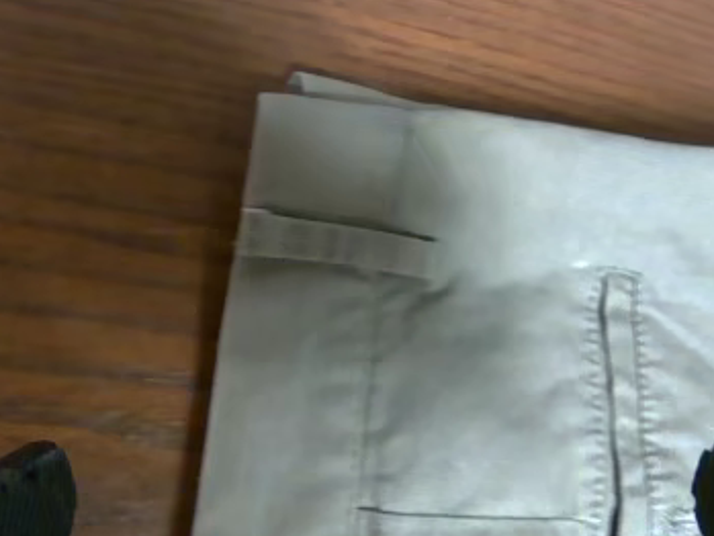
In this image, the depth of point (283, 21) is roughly 0.188 meters.
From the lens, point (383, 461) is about 0.167 meters away.
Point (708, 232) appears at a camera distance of 0.212 meters.
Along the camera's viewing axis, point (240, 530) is 0.158 meters out.
